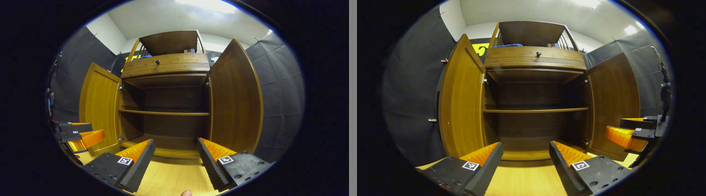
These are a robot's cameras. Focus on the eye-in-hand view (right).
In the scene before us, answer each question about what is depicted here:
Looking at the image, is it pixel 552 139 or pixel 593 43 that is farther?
pixel 593 43

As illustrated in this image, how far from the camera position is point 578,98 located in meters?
0.563

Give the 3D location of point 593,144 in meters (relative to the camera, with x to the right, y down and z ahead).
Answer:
(0.319, 0.267, 0.372)

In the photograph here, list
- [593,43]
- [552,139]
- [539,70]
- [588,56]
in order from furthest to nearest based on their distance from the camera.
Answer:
[593,43]
[588,56]
[552,139]
[539,70]

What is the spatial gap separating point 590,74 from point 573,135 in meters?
0.487

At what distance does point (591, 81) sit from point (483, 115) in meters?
0.566

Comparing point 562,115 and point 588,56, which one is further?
point 588,56

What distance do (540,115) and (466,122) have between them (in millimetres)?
662

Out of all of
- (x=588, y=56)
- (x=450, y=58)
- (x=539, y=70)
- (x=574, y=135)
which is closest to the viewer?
(x=450, y=58)

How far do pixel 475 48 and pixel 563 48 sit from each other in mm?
991

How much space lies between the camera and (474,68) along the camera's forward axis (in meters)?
0.295

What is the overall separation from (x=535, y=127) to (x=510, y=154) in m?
0.384

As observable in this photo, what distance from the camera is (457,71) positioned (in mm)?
178

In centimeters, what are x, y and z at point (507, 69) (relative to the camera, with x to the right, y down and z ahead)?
(-11.8, -16.4, 45.8)

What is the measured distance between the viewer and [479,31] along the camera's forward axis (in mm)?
973

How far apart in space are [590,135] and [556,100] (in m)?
0.471

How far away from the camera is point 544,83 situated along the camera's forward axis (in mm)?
828

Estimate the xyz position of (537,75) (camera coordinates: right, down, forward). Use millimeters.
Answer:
(36, -155, 572)

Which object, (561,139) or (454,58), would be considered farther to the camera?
(561,139)

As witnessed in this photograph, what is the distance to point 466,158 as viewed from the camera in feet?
0.244

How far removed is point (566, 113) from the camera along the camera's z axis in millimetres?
766

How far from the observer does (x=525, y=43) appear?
86.8cm

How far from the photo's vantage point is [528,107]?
80.5 centimetres
